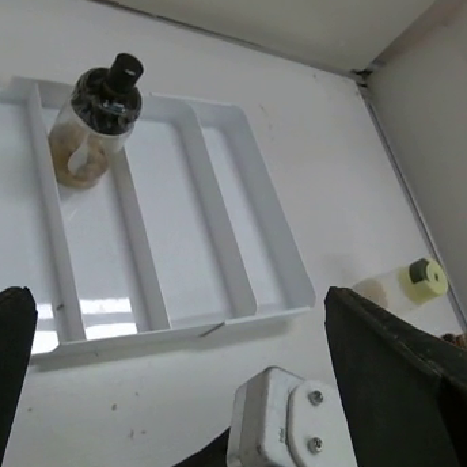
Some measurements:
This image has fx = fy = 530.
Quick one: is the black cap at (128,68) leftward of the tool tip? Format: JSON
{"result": true}
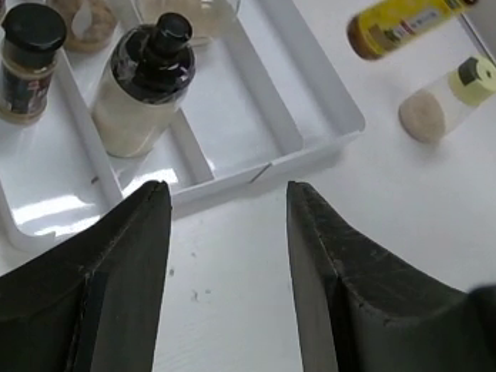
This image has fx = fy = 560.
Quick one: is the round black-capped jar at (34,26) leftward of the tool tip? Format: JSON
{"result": true}
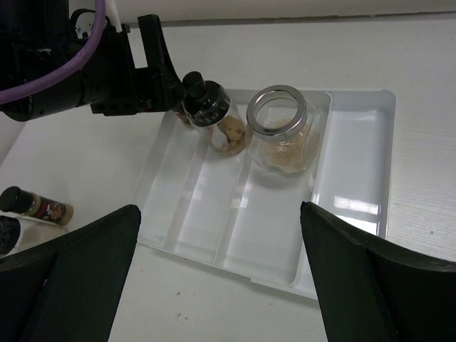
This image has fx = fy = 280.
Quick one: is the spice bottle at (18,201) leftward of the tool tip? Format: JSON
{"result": true}
